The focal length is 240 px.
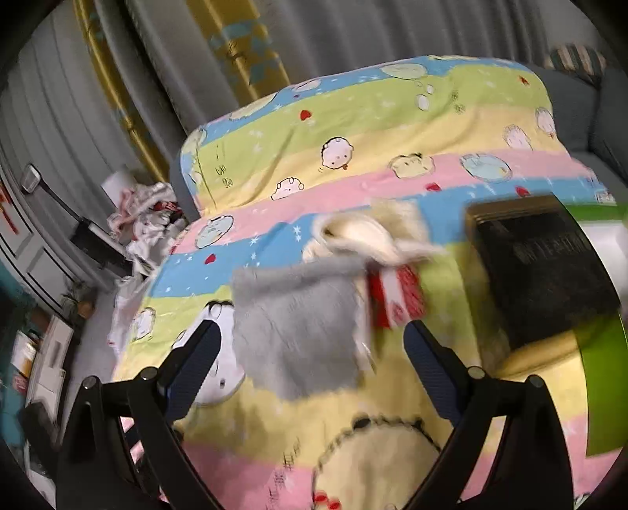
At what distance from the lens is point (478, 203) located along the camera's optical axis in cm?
18.2

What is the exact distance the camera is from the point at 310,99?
0.442 meters

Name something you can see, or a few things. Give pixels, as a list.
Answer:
- green box (601, 377)

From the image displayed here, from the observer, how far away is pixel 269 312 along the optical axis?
0.226 metres

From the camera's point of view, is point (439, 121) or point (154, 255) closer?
point (439, 121)

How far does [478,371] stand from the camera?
0.064 metres

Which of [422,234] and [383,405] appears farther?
[422,234]

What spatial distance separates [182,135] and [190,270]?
0.802 m

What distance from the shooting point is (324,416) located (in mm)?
191

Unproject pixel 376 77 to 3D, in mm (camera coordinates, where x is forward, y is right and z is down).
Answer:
(411, 134, -398)

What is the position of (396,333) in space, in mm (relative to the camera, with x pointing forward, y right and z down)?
(224, 81, 76)

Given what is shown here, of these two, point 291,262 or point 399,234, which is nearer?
point 399,234

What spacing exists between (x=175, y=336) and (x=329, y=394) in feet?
0.859

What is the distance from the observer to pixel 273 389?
20.4 cm

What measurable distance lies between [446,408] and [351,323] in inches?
5.15

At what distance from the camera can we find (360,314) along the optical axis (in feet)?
0.643

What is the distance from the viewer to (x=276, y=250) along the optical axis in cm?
37.8

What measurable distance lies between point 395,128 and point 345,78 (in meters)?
0.177
